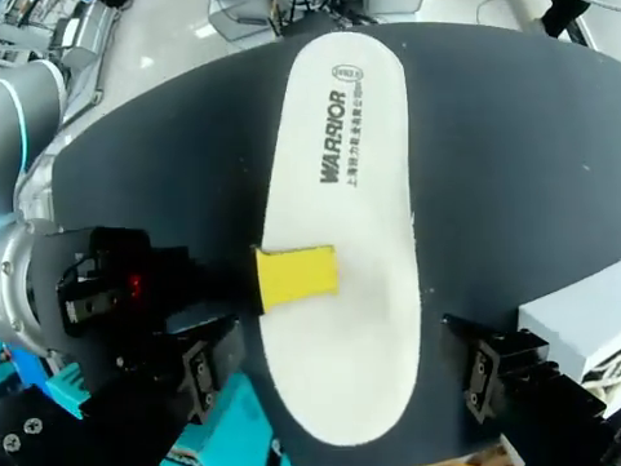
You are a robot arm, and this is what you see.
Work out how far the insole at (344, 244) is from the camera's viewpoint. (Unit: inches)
5.2 inches

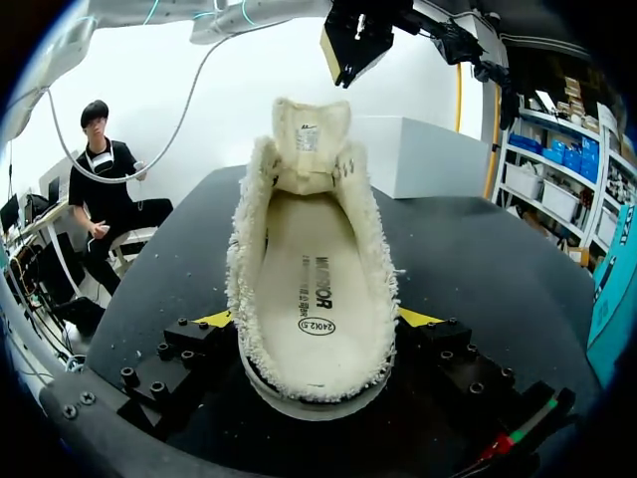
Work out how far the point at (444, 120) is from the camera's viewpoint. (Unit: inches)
54.6 inches

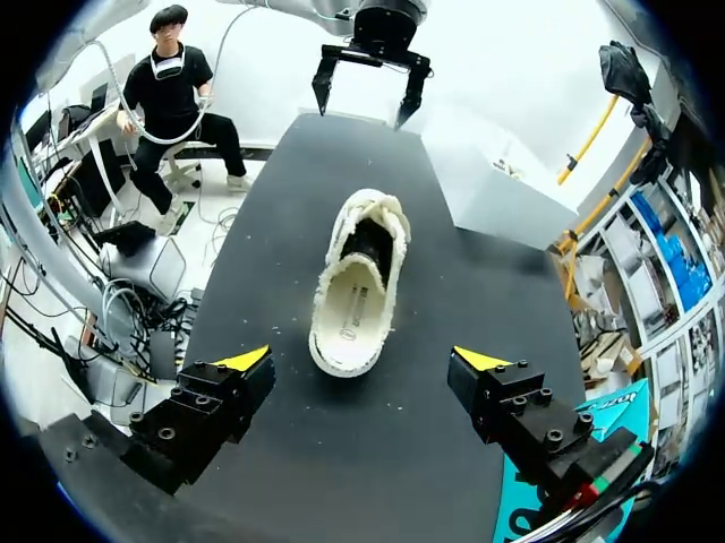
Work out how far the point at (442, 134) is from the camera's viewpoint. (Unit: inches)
19.1 inches

